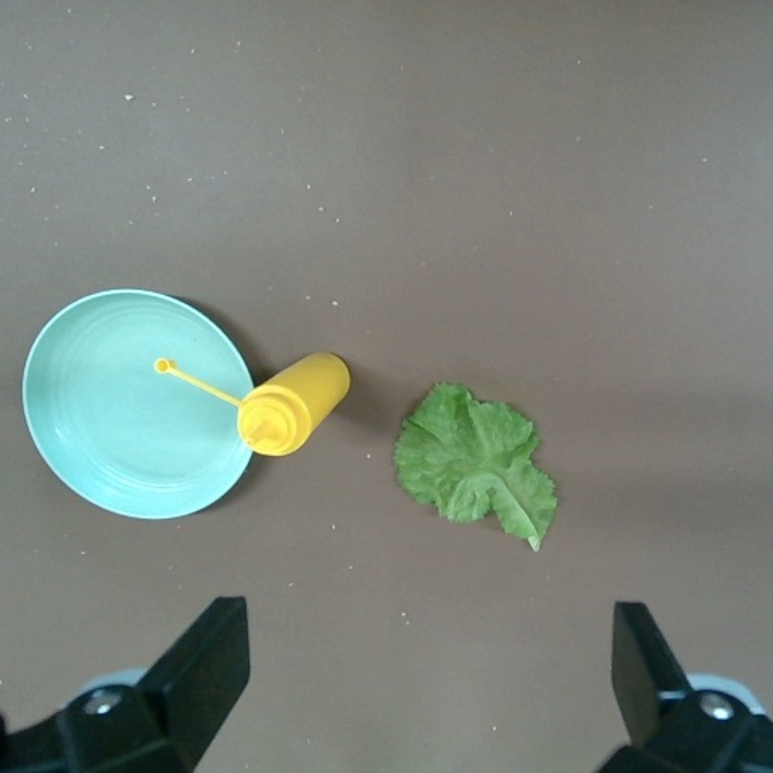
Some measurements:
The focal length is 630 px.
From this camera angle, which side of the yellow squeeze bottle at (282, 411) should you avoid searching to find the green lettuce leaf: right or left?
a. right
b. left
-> b. left
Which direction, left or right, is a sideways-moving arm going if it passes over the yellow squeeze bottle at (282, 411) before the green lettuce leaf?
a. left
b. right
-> b. right
